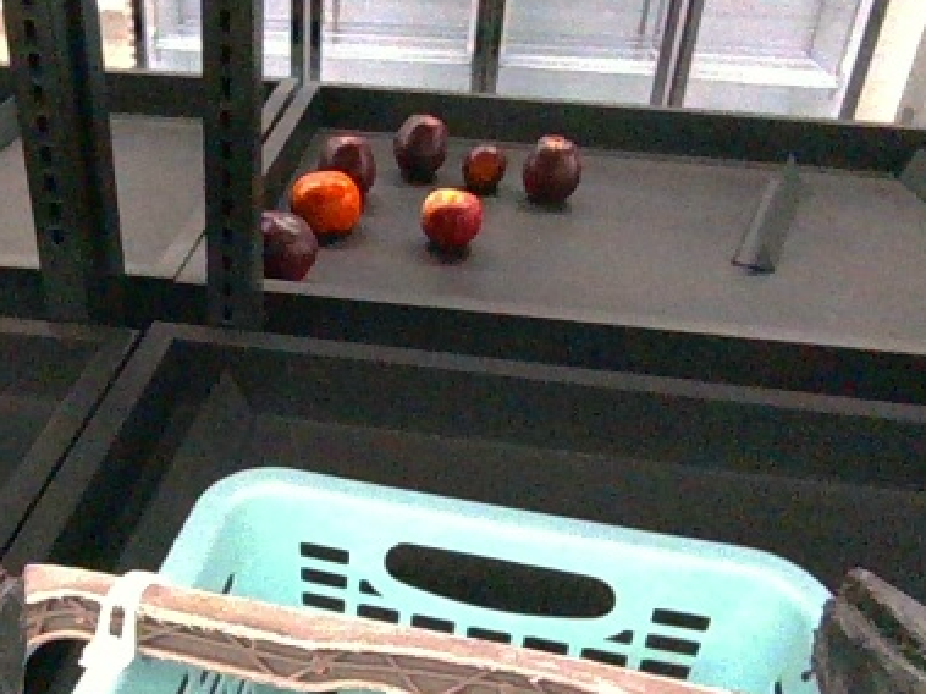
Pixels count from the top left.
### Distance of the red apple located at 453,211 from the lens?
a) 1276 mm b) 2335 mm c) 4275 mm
a)

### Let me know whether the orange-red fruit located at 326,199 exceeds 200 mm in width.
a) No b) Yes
a)

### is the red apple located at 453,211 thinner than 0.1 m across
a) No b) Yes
b)

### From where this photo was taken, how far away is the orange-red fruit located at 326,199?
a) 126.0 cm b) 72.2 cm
a)

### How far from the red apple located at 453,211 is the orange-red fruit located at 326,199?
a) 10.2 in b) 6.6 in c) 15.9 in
b)

